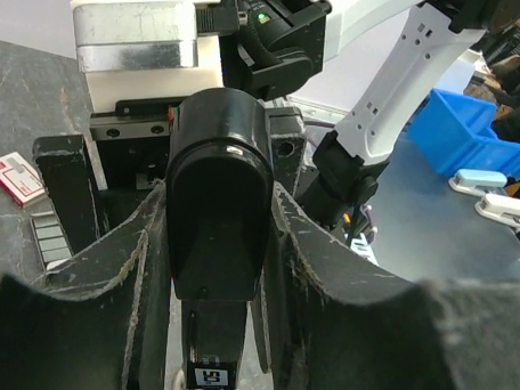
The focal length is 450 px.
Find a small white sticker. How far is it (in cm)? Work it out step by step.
Position in the image: (205, 376)
Edges: (195, 377), (227, 377)
Apparent size = 227 − 195 = 32 px
Real size ≈ 1.2 cm
Depth = focal length × real size / apparent size = 450 × 1.2 / 32 = 16.9 cm
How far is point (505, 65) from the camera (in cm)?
319.9
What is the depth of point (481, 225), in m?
0.823
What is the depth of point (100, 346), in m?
0.053
